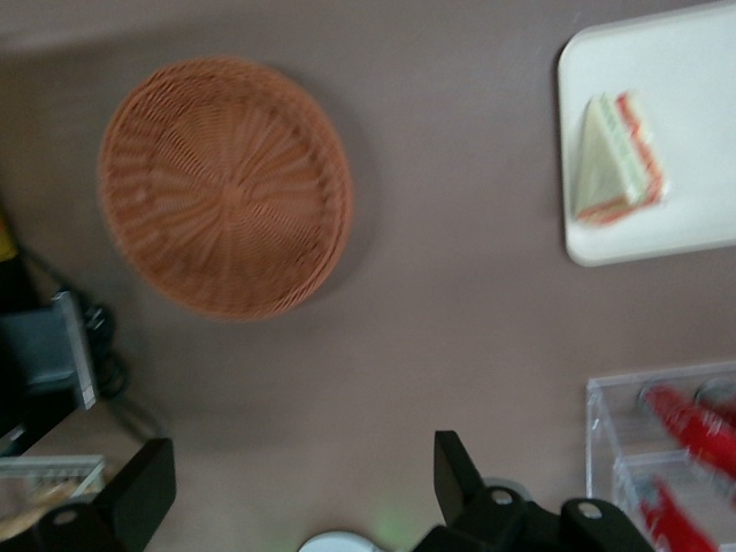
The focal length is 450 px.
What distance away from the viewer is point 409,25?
1.619ft

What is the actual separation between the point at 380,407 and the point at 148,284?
342 millimetres

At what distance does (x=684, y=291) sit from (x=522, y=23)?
15.12 inches

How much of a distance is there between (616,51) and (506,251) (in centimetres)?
25.0

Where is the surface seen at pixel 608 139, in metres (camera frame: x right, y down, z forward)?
(0.269, -0.161, 0.502)

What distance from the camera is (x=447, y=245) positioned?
1.834 ft

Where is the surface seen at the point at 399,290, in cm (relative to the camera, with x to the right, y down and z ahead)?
(3.7, 1.1, 57.7)

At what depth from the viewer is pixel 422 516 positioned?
26.52 inches

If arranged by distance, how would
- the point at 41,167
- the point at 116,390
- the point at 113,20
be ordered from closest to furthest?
1. the point at 113,20
2. the point at 41,167
3. the point at 116,390

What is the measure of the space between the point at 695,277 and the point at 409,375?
1.255 ft

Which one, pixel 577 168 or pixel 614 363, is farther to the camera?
pixel 614 363

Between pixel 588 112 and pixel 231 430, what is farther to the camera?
pixel 231 430

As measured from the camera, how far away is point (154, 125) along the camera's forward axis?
1.683 ft

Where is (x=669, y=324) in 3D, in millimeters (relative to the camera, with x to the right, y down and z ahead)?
(388, 56, 575)

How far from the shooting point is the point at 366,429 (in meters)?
0.635

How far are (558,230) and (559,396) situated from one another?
230mm

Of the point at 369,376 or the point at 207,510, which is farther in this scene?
the point at 207,510

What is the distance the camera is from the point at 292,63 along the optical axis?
508 millimetres

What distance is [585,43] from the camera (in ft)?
1.613

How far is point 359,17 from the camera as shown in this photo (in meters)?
0.493

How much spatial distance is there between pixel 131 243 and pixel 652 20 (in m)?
0.642

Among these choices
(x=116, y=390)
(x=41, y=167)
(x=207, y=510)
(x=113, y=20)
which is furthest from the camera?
(x=207, y=510)

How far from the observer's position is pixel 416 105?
51.5cm
